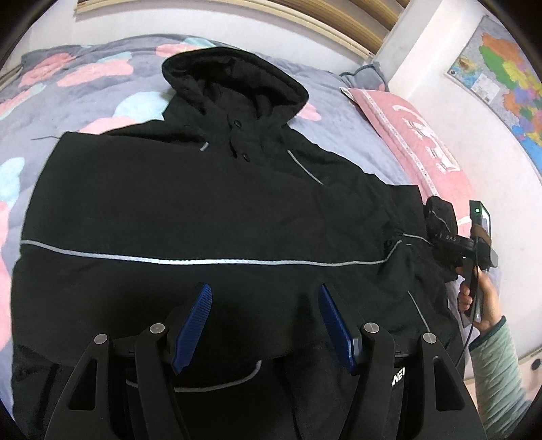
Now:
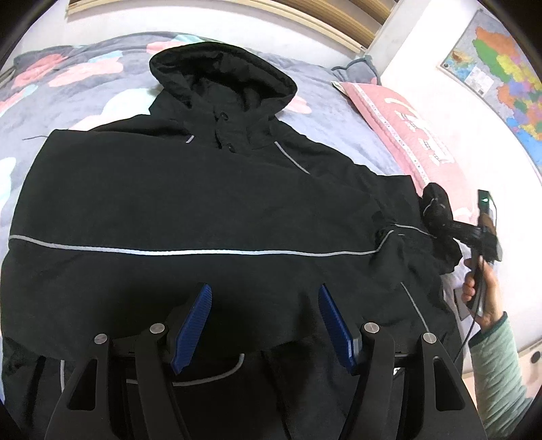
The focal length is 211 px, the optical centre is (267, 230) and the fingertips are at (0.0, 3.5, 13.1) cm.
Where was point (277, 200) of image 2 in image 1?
[290, 210]
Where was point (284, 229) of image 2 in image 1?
[297, 239]
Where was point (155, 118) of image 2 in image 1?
[169, 124]
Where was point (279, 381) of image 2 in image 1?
[293, 387]
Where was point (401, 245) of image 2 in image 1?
[409, 254]
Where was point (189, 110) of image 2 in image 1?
[203, 116]
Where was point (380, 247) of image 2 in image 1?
[388, 257]
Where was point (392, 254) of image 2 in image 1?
[400, 263]
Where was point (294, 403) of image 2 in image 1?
[306, 408]
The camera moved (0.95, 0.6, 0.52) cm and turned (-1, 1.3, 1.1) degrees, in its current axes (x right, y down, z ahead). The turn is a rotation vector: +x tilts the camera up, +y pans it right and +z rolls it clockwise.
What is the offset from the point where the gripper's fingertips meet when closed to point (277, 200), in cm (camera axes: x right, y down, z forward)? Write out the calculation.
Same point in image 1: (290, 210)
Lens distortion: small
Corrected for the turn = (290, 210) rotated by (1, -1.3, -1.1) degrees = (285, 206)
Parallax in x = 285 - 277 = 8 px, too small to triangulate
Estimated depth ≈ 22.3 cm
Right of the camera = (x - centre x) * depth / focal length = (277 - 267) * 22.3 / 211 = 1.1 cm
Down from the camera = (y - centre y) * depth / focal length = (200 - 230) * 22.3 / 211 = -3.2 cm
From the fingertips = (right, down, depth) - fingertips = (1.1, -3.2, 22.3) - (0.0, 3.5, 13.1) = (1.1, -6.7, 9.2) cm
Between the fingers? no
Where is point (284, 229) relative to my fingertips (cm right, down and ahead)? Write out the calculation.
Same point in image 1: (297, 239)
Lens distortion: small
Corrected for the turn = (297, 239) rotated by (1, -1.3, -1.1) degrees = (292, 235)
Parallax in x = 292 - 284 = 8 px, too small to triangulate
Estimated depth ≈ 20.7 cm
Right of the camera = (x - centre x) * depth / focal length = (284 - 267) * 20.7 / 211 = 1.7 cm
Down from the camera = (y - centre y) * depth / focal length = (229 - 230) * 20.7 / 211 = -0.1 cm
From the fingertips = (right, down, depth) - fingertips = (1.7, -0.1, 20.7) - (0.0, 3.5, 13.1) = (1.7, -3.6, 7.6) cm
Between the fingers? no
